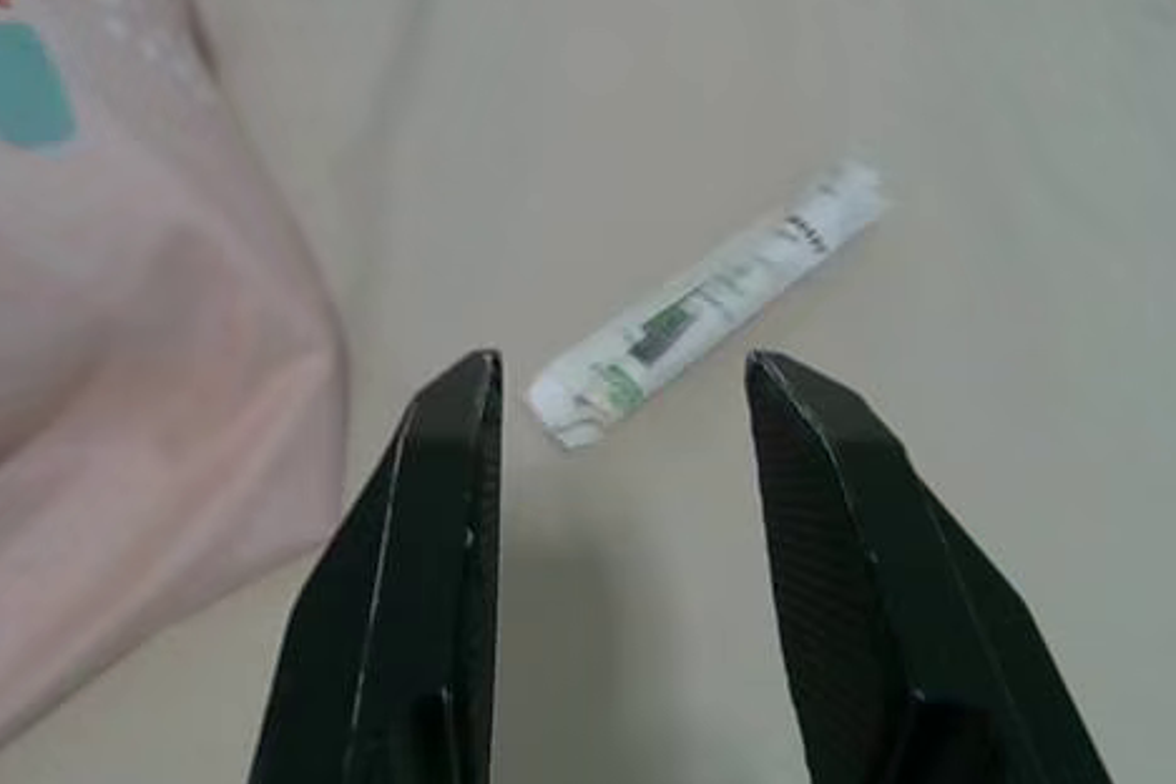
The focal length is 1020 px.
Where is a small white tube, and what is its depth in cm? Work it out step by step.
Pixel: (704, 310)
Edge pixels: (543, 426), (871, 168)
Size in pixels = √((871 − 543)² + (426 − 168)²) = 417 px
Actual size ≈ 14.9 cm
Depth = focal length × actual size ÷ size in pixels = 1020 × 14.9 ÷ 417 = 36.4 cm
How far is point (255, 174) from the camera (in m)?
0.327
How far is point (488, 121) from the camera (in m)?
0.400
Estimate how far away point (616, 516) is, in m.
0.321
